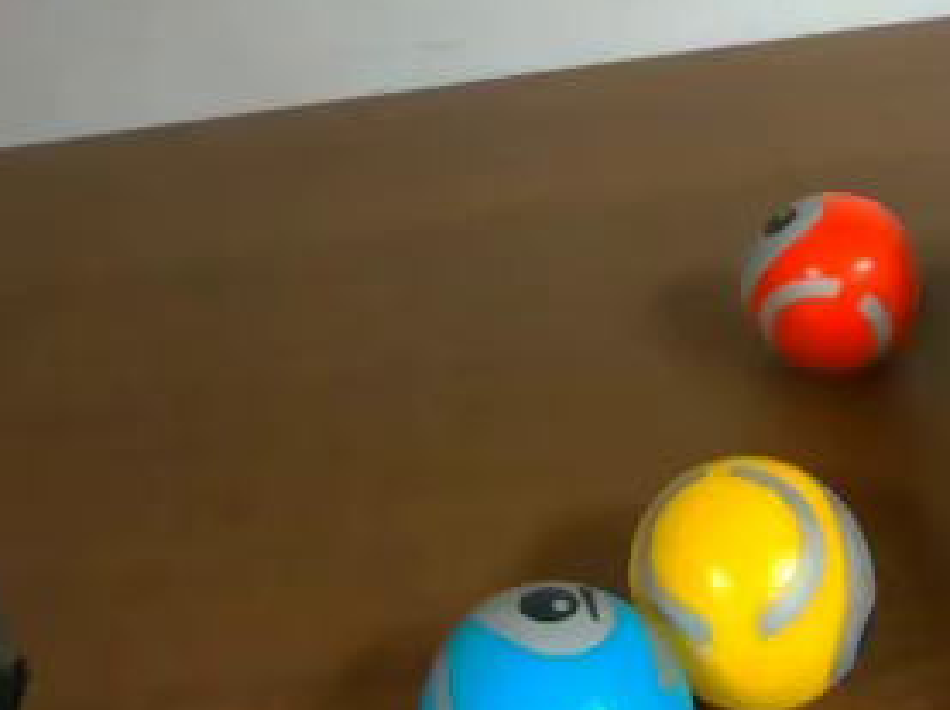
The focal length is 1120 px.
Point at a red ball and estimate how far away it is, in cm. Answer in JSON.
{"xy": [828, 286], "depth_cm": 34.9}
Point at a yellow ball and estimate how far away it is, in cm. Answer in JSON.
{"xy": [749, 547], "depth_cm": 25.0}
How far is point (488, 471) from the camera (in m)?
0.359
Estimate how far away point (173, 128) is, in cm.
62.5
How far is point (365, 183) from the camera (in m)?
0.537
